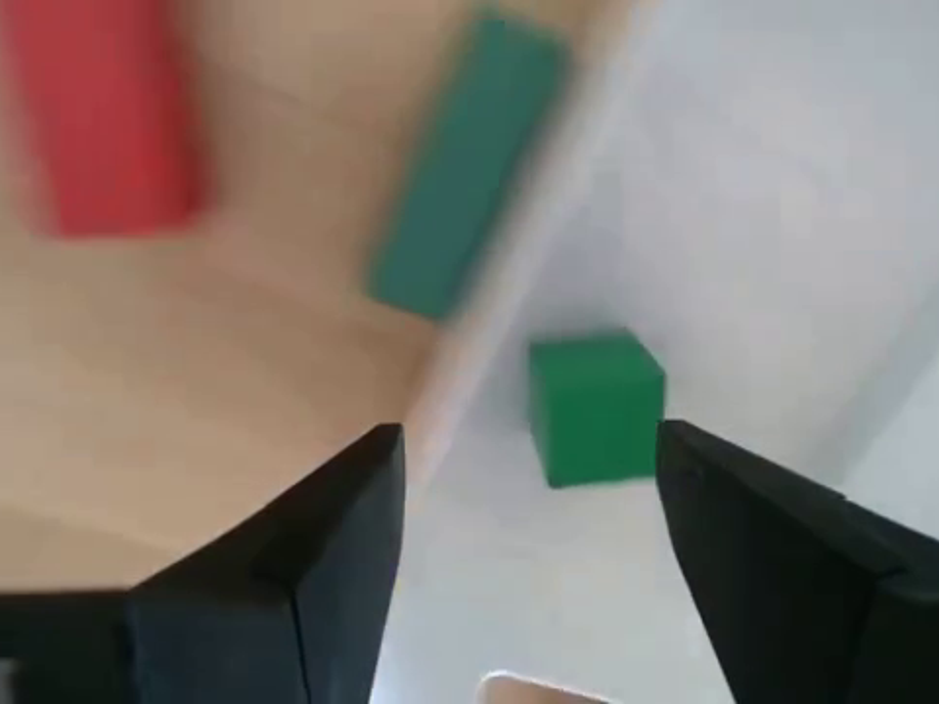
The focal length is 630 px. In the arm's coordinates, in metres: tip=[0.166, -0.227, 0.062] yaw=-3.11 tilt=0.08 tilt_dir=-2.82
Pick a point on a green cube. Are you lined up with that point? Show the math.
Green cube: at (597, 403)
Spot straight below the gripper: (481, 325)
Error right in the image ≈ 0.027 m
Error up in the image ≈ -0.014 m
Image right, in the arm's axes = (cos(yaw), sin(yaw)) = (cos(-3.11), sin(-3.11)) = (-1.000, -0.032)
Image up, in the arm's axes = (-sin(yaw), cos(yaw)) = (0.032, -1.000)
Move = error right × image right + error up × image up = 0.027 × (-1.000, -0.032) + (-0.014) × (0.032, -1.000) = (-0.027, 0.013) m
Target = tip + move = (0.166, -0.227) + (-0.027, 0.013) = (0.139, -0.214) m
Length of the move = √((-0.027)² + 0.013²) = 0.030 m
Lined up (within 0.02 m)? 0.030 ≥ 0.02, so no
